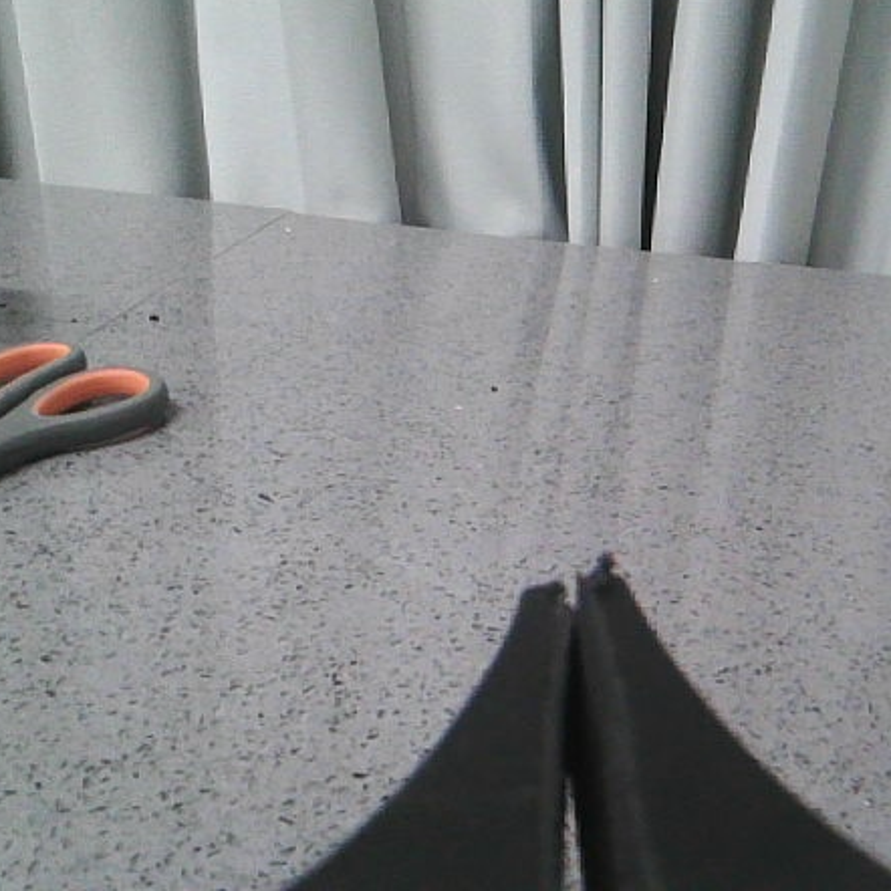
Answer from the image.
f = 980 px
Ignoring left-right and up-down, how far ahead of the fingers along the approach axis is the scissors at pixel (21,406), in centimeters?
Around 22.4 centimeters forward.
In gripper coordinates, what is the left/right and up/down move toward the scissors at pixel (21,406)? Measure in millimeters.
It's 190 millimeters to the left and 56 millimeters down in the gripper's frame.
